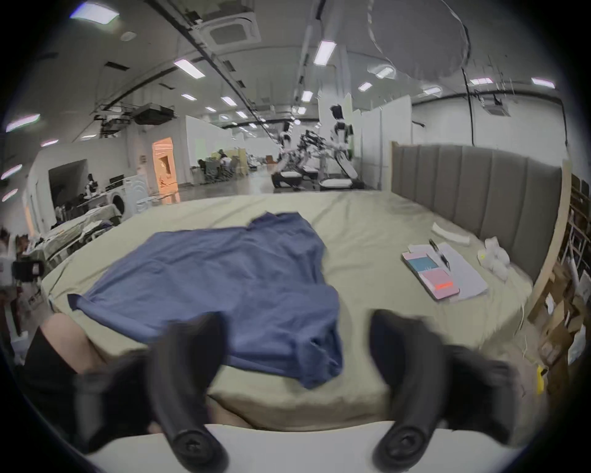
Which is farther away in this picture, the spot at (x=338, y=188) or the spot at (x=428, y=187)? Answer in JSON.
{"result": "spot at (x=338, y=188)"}
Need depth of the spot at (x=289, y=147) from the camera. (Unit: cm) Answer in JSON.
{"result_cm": 372}
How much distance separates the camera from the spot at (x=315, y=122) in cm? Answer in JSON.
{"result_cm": 723}
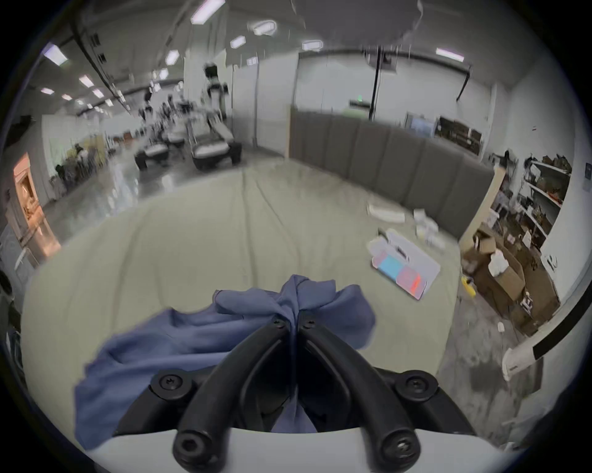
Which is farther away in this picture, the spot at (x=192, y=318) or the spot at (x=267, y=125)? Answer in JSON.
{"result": "spot at (x=267, y=125)"}
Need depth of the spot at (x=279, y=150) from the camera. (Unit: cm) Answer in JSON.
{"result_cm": 277}
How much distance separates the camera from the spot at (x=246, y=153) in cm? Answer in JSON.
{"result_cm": 289}
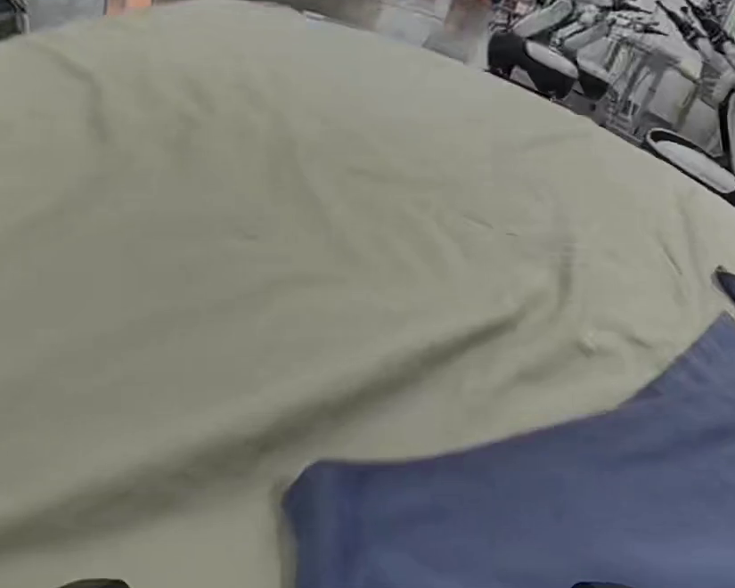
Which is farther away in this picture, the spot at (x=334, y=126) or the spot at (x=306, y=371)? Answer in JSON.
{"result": "spot at (x=334, y=126)"}
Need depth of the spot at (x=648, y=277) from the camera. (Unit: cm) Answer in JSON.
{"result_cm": 42}
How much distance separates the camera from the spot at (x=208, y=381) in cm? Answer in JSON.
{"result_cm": 20}
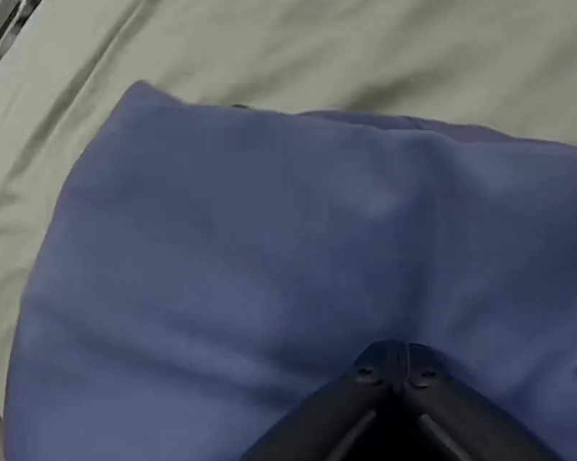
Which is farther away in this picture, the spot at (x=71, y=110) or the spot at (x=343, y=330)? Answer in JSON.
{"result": "spot at (x=71, y=110)"}
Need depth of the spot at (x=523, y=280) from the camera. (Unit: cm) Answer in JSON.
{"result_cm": 9}
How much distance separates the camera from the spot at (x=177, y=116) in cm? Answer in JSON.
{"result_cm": 16}
